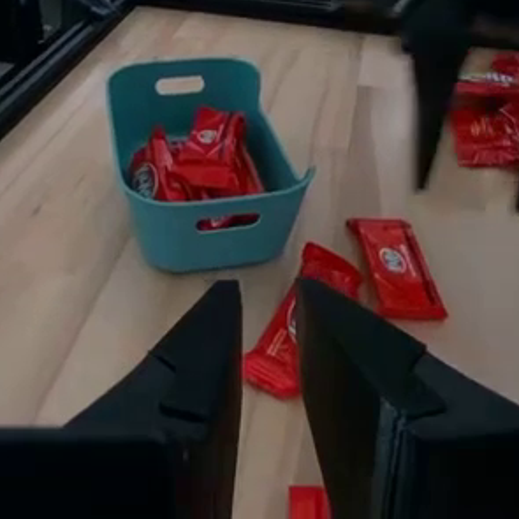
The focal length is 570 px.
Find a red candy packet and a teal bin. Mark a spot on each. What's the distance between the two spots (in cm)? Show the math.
Red candy packet: pixel (409, 299), depth ~ 29.8 cm
Teal bin: pixel (182, 248), depth ~ 30.1 cm
Gap across the image ~ 12.2 cm
Depth gap = 30.1 - 29.8 = 0.3 cm
Distance = sqrt(gap across the image**2 + depth gap**2) = sqrt(12.2**2 + 0.3**2) = 12.2 cm
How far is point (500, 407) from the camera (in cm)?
6.0
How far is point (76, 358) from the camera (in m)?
0.276
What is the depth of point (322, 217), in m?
0.359
